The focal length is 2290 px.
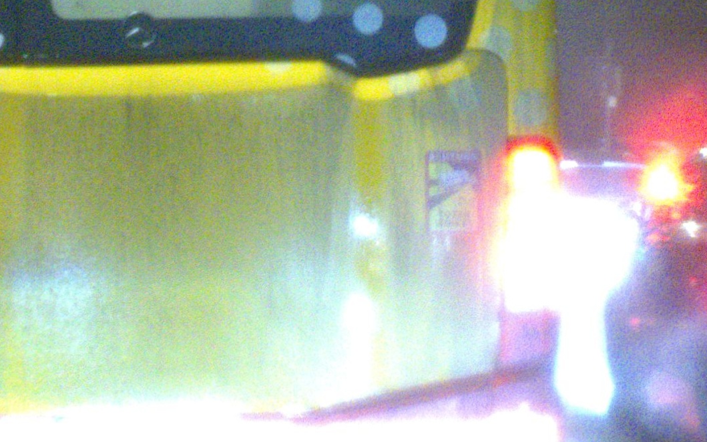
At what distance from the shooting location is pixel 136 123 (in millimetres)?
6489

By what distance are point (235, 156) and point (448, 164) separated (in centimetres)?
61

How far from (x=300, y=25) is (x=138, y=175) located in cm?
63

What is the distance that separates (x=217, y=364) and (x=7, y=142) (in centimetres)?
87

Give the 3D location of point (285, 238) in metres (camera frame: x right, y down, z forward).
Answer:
(-0.19, 0.05, 6.55)

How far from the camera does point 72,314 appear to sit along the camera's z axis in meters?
6.50

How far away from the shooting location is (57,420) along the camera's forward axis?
21.4ft

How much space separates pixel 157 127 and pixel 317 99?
464mm

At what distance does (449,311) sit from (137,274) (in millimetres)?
899

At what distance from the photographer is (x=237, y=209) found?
653cm

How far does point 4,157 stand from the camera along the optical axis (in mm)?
6469

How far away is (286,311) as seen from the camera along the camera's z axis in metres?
6.53

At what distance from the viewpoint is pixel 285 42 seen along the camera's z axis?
6544mm

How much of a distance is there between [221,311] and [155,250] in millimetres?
256

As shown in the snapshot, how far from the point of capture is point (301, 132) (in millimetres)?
6539

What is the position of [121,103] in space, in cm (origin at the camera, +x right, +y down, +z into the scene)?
(-66, -33, 649)

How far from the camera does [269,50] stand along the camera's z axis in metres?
6.53

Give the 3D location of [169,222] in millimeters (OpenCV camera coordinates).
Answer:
(-523, 3, 6516)
